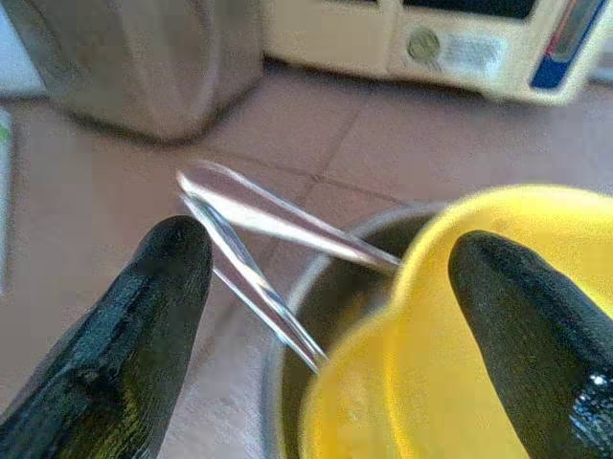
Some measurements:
[request] How far from the camera would you say the spot at [367, 128] is, in millimeters?
[reply] The spot at [367, 128] has a depth from the camera of 255 mm.
[request] How far from the camera would you say the spot at [350, 258] is, in millimeters?
[reply] The spot at [350, 258] has a depth from the camera of 155 mm.
[request] How far from the camera would you say the spot at [479, 151] is, in millimeters?
[reply] The spot at [479, 151] has a depth from the camera of 244 mm.
[request] How far from the camera would you say the spot at [185, 329] is, in millimeters?
[reply] The spot at [185, 329] has a depth from the camera of 79 mm.
[request] How far from the camera would you say the spot at [288, 274] is, in millimeters?
[reply] The spot at [288, 274] has a depth from the camera of 176 mm.
